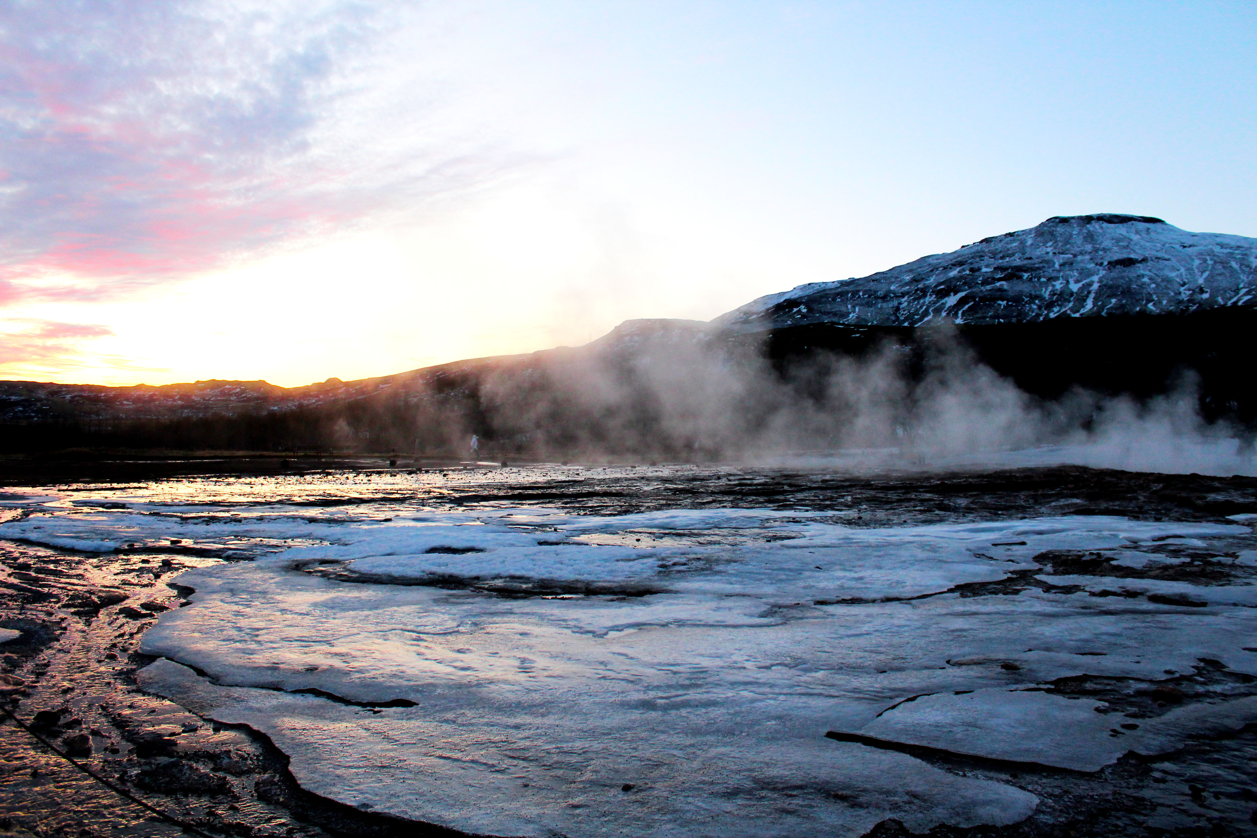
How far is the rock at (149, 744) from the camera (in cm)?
309.0
